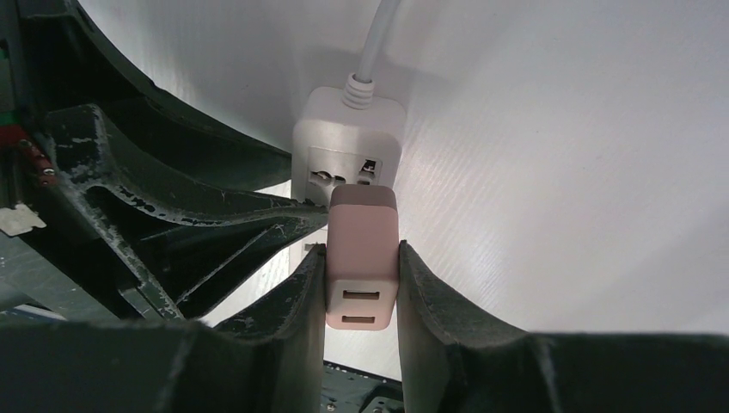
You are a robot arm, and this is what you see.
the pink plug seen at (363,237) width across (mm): 24
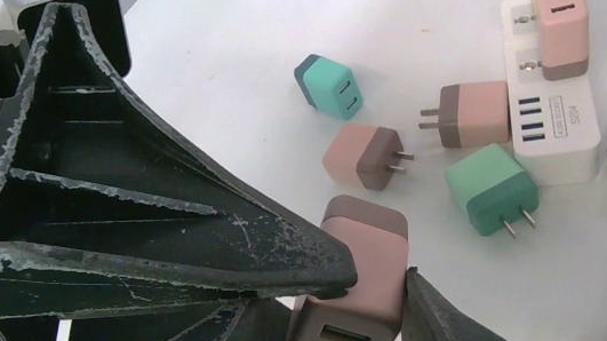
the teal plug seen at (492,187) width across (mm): 42
